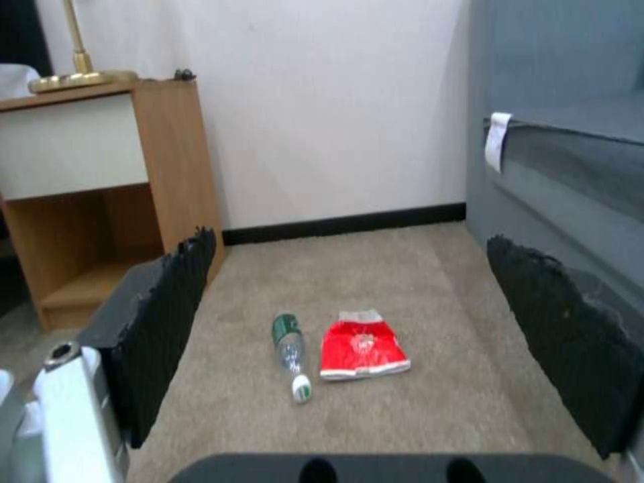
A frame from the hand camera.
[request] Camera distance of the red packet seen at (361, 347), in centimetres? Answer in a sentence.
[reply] The distance from the camera to the red packet seen at (361, 347) is 62.6cm.
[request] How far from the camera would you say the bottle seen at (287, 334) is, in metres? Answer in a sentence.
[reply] Relative to the camera, the bottle seen at (287, 334) sits at a depth of 0.631m.
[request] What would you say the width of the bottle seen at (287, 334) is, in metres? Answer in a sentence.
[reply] To fit around the bottle seen at (287, 334), the fingers should spread 0.051m.
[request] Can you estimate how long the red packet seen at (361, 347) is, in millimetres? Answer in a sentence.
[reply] At full length, the red packet seen at (361, 347) measures close to 146mm.
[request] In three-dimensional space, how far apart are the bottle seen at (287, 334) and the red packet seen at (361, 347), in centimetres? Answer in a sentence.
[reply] A string stretched from the bottle seen at (287, 334) to the red packet seen at (361, 347) would measure 14.3cm.
